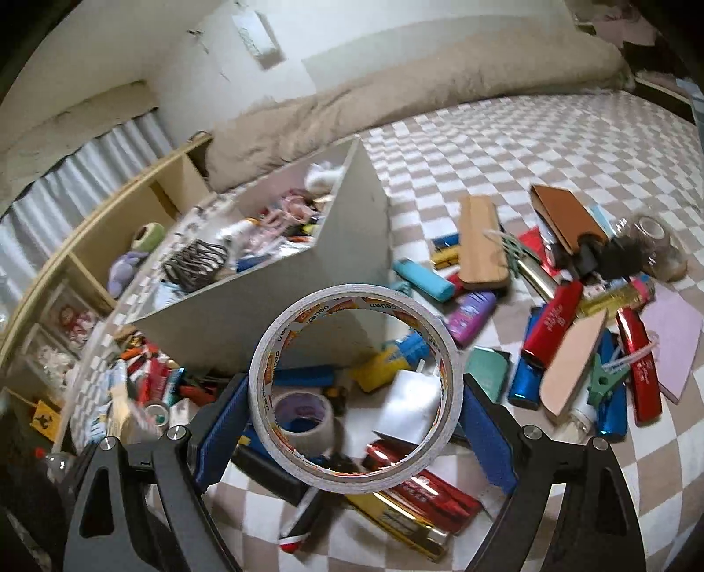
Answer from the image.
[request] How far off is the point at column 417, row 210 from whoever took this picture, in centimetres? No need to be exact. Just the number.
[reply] 35
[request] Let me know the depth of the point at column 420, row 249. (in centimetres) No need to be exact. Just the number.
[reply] 29
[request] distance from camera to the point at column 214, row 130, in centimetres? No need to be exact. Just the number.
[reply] 102
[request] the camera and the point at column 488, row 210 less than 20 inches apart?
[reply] yes
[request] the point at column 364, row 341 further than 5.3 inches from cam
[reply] yes
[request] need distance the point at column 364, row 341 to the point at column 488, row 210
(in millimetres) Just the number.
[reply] 205
